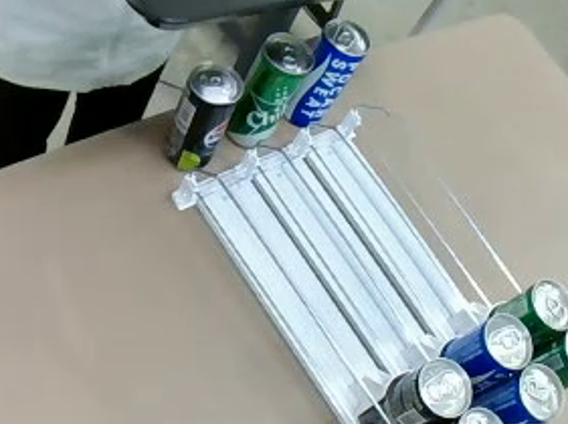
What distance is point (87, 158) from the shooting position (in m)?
0.708

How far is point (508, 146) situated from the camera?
3.150 ft

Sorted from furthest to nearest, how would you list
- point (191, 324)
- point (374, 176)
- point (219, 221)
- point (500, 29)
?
point (500, 29) > point (374, 176) > point (219, 221) > point (191, 324)

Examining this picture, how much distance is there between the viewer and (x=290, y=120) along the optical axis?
829 mm

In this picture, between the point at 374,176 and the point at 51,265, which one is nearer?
the point at 51,265

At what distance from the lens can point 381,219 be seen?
0.802 metres

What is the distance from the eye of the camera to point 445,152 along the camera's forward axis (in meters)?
0.902

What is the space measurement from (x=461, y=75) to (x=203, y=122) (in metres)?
0.461

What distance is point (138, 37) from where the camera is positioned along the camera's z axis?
2.884ft

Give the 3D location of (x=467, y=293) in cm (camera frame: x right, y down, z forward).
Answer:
(20.8, 9.0, 80.4)

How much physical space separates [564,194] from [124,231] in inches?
23.84

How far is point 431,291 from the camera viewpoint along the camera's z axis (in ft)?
2.554

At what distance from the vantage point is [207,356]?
65.4 centimetres

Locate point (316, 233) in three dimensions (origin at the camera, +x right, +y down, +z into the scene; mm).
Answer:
(34, 22, 760)

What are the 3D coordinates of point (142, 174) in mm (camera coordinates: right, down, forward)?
(-141, -38, 722)

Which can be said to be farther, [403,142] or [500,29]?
[500,29]

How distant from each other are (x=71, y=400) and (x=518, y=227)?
0.581 metres

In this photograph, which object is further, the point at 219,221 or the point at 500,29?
the point at 500,29

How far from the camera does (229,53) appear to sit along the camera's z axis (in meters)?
2.073

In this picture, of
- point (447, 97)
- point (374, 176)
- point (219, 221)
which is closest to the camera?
point (219, 221)

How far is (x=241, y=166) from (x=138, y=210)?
120 mm

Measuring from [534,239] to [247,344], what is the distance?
42.4 centimetres

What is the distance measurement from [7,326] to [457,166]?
56.8 centimetres
